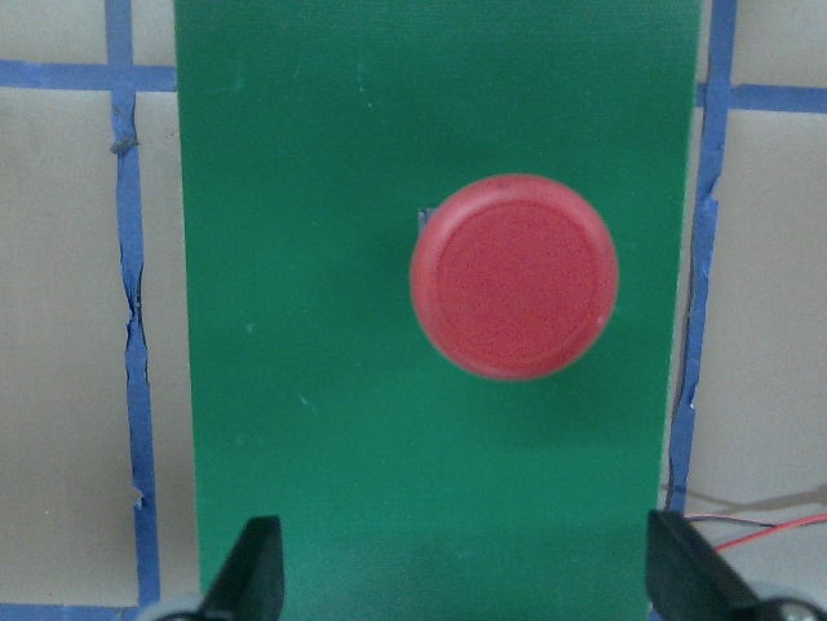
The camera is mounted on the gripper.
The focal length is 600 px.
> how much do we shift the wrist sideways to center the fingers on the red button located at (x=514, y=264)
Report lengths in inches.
0.5 to the right
